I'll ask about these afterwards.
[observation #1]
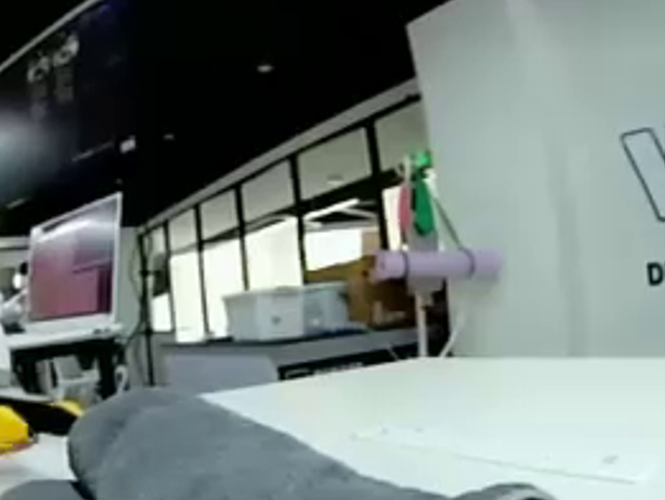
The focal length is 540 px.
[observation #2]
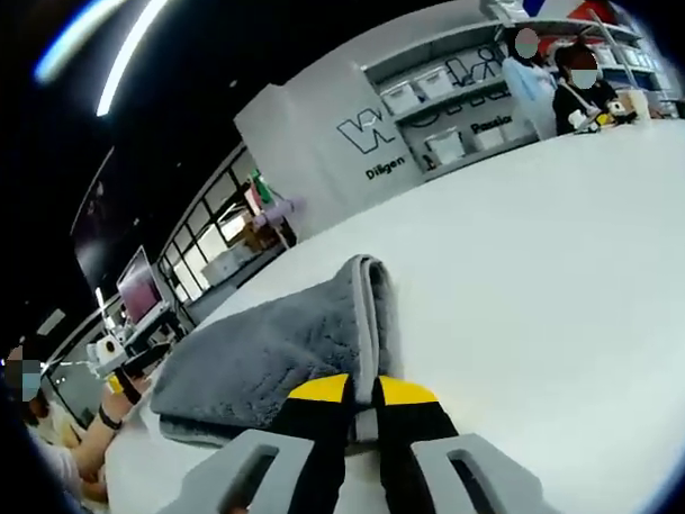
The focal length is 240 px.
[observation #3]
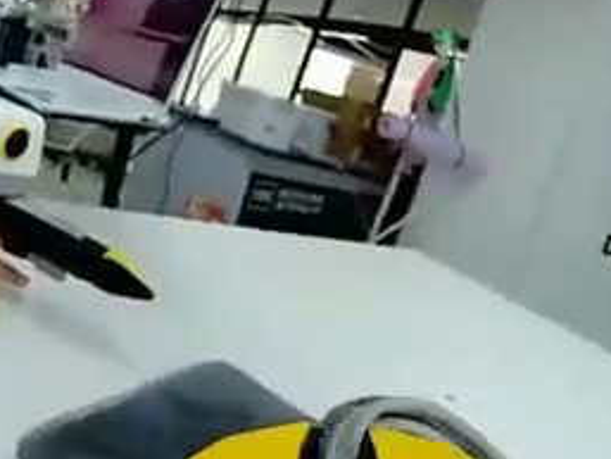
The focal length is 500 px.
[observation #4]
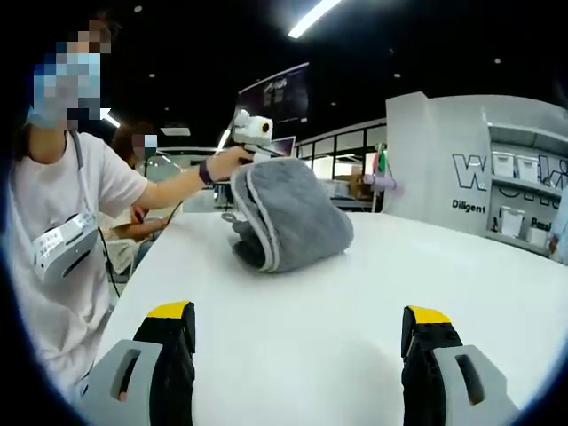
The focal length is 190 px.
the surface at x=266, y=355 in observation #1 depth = 2.3 m
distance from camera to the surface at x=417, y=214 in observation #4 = 2.3 m
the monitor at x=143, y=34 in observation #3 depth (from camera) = 0.8 m
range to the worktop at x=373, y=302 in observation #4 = 0.2 m
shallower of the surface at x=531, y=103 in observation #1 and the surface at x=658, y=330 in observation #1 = The surface at x=658, y=330 in observation #1
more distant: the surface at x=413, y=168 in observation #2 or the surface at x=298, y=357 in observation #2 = The surface at x=413, y=168 in observation #2
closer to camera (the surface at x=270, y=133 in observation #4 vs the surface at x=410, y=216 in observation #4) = The surface at x=270, y=133 in observation #4
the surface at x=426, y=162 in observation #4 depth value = 2.1 m
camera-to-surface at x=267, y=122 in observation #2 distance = 2.5 m
